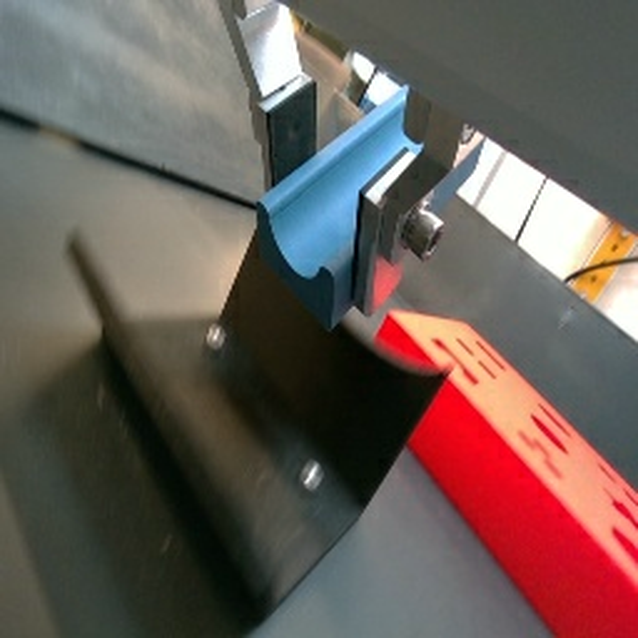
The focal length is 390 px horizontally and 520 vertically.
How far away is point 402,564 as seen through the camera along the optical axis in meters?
0.192

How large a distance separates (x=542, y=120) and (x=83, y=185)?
283mm

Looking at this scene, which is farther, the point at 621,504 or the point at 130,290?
the point at 621,504

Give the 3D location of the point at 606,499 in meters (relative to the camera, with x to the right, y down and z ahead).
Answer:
(0.223, 0.103, 0.291)

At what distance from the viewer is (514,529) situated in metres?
0.239

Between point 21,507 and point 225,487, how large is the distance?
64 mm

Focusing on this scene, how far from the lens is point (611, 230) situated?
0.544 metres

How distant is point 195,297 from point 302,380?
88 mm

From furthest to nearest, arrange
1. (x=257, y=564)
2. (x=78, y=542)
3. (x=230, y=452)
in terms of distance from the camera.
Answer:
(x=230, y=452), (x=257, y=564), (x=78, y=542)

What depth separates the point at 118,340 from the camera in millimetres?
129

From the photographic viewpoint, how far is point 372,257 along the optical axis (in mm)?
113

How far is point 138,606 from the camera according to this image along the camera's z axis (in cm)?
11.2

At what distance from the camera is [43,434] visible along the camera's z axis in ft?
0.428

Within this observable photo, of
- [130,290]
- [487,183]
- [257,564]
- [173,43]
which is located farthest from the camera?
[487,183]

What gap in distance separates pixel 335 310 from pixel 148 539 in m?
0.084

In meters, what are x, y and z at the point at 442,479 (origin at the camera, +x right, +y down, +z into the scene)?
(0.090, 0.083, 0.266)

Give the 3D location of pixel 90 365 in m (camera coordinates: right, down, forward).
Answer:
(-0.093, 0.015, 0.162)

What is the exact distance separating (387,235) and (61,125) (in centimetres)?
28.3

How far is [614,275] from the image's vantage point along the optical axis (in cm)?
54.8

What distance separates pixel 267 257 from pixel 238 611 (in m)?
0.091

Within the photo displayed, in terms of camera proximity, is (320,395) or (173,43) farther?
(173,43)

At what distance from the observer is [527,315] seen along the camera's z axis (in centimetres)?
53.6

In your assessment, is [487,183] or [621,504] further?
[487,183]
